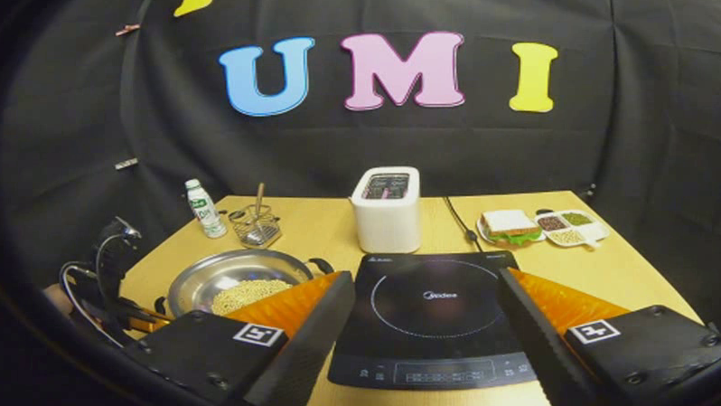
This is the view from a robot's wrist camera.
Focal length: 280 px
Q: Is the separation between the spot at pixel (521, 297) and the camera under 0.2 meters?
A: Yes.
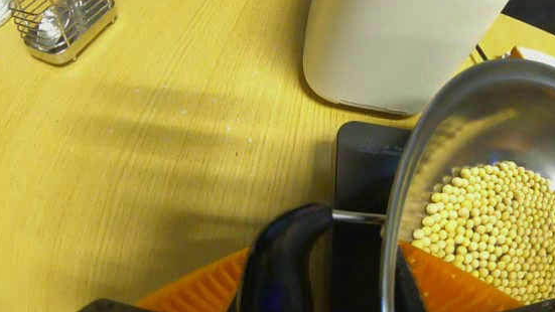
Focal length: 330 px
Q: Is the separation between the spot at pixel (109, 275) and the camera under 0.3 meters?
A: Yes.
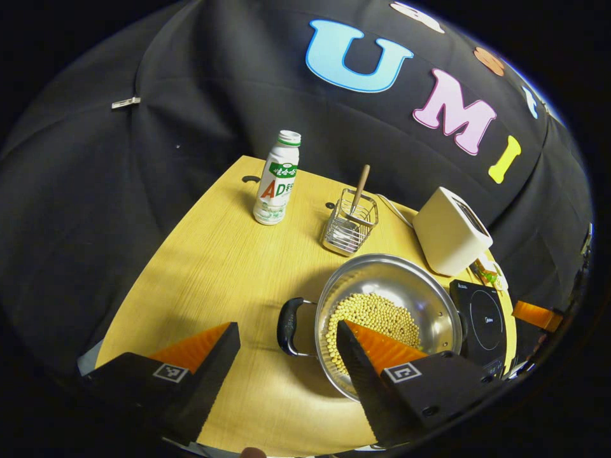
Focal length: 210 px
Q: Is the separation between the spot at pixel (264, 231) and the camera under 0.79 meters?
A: Yes.
